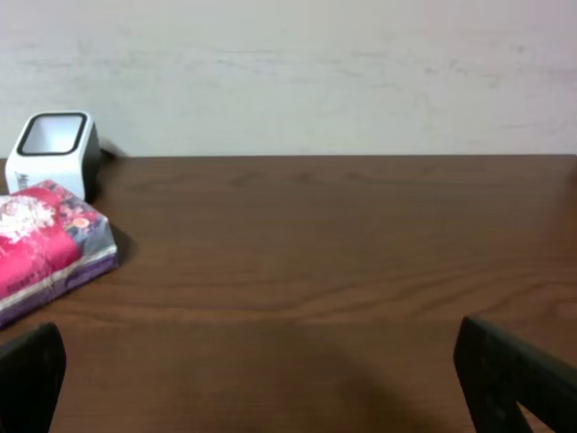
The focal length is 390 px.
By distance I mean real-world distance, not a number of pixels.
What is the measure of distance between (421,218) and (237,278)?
262mm

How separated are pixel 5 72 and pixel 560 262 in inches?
28.96

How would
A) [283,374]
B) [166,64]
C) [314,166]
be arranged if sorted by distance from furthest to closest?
[314,166] → [166,64] → [283,374]

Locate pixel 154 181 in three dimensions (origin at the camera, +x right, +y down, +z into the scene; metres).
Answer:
(-0.211, -0.056, 0.597)

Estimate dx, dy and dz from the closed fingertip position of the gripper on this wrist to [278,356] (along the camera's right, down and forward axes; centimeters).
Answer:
(0.0, 7.5, 21.1)

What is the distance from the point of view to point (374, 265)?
0.42 meters

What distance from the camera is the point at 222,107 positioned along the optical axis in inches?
22.19

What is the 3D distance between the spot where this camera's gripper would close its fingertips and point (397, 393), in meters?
0.23

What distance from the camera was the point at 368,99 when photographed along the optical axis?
585 mm

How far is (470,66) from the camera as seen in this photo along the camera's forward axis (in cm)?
58.0

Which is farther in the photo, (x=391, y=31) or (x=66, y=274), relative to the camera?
(x=391, y=31)

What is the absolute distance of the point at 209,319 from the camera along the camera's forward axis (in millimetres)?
338

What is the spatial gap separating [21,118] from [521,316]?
2.197ft

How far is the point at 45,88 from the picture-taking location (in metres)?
0.53

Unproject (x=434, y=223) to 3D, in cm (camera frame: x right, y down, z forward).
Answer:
(18.2, 0.8, 50.9)

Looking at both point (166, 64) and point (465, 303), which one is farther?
point (166, 64)

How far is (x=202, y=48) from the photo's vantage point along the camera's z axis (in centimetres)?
51.9

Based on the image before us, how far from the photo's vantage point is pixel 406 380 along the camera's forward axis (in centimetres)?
29.2

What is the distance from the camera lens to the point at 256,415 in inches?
10.20

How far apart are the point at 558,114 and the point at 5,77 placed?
82.5 centimetres

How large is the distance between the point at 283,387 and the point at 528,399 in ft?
0.74

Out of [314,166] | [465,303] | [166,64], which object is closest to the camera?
[465,303]

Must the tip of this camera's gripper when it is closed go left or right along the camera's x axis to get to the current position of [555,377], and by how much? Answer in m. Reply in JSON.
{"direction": "right", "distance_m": 0.054}

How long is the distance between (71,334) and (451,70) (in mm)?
582

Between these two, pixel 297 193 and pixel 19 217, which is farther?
pixel 297 193

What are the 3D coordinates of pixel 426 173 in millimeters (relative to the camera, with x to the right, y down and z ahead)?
(219, -69, 648)

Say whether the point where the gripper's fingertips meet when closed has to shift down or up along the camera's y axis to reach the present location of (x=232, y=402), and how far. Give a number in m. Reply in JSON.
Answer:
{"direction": "down", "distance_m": 0.094}
